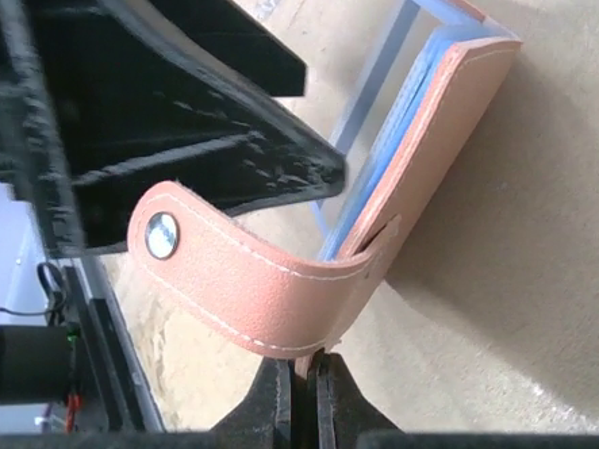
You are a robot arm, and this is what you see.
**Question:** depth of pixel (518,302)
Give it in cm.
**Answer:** 17.7 centimeters

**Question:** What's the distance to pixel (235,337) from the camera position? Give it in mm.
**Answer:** 110 millimeters

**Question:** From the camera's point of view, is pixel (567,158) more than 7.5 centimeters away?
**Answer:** yes

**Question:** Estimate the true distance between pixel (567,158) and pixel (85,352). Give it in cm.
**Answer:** 40.2 centimeters

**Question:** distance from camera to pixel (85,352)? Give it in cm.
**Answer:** 46.4 centimeters

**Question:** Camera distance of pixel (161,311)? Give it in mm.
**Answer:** 391 millimeters

